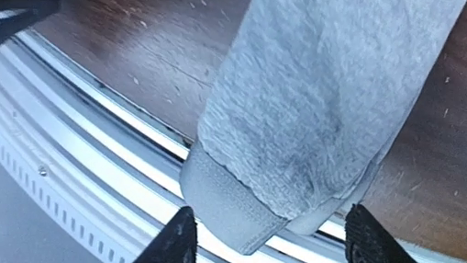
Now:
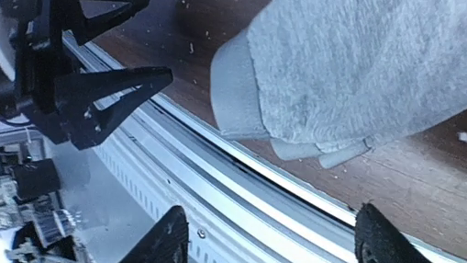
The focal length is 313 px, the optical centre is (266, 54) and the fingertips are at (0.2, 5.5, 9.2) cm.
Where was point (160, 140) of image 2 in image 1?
[12, 71]
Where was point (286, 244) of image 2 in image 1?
[120, 176]
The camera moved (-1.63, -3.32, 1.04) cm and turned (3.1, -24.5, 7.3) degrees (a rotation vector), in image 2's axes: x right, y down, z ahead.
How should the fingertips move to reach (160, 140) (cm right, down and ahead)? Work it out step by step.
Same point in image 1: (12, 71)
Lens distortion: large, but it has little effect on this depth
Without the rotation = (12, 71) rotated by (-3.1, 24.5, -7.3) degrees = (188, 102)
Disparity in y = 102 - 140 = -38 px
Pixels from centre = 102 - 54 = 48 px
Depth = (focal length * move down - pixels from centre * move ahead) / disparity = (313 * (-3.32) - 48 * 1.04) / (-38) = (-1039.16 - 49.92) / (-38) = -1089.08 / (-38) = 28.7 cm
Right of the camera ~ -10.5 cm
Down from the camera ~ 8.4 cm
From the fingertips = (right, down, depth) - fingertips = (-10.5, 8.4, 28.7) - (0.2, 5.5, 9.2) = (-10.7, 2.9, 19.5) cm
Between the fingers? no
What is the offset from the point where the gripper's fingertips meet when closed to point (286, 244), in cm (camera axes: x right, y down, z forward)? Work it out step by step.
Same point in image 1: (120, 176)
Lens distortion: too large to triangulate
Depth ~ 19.7 cm
Right of the camera ~ 1.5 cm
Down from the camera ~ 13.7 cm
From the fingertips = (right, down, depth) - fingertips = (1.5, 13.7, 19.7) - (0.2, 5.5, 9.2) = (1.3, 8.2, 10.5) cm
Between the fingers? no
